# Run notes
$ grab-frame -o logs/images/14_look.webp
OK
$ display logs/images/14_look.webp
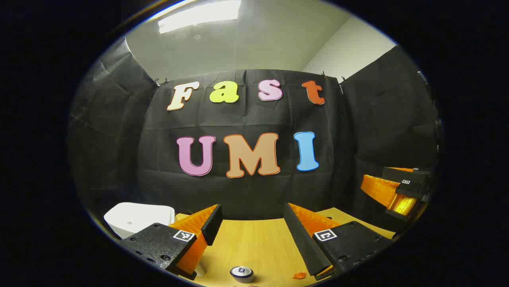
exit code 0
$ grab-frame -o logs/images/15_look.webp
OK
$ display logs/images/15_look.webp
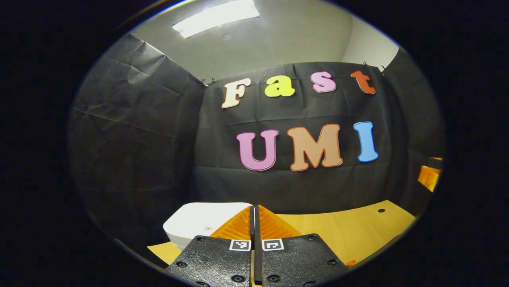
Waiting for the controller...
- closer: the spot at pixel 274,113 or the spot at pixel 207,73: spot at pixel 274,113
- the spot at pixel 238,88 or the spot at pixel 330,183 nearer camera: spot at pixel 330,183
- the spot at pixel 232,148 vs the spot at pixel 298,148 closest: spot at pixel 298,148
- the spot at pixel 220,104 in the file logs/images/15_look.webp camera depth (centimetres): 101.9
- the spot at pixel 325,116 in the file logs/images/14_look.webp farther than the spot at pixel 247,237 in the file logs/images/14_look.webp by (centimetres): 35.1
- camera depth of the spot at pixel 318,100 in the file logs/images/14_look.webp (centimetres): 82.2
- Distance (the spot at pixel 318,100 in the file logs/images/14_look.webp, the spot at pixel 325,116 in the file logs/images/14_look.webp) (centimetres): 15.1
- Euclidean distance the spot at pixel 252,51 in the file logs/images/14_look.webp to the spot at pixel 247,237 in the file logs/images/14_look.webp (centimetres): 246.8
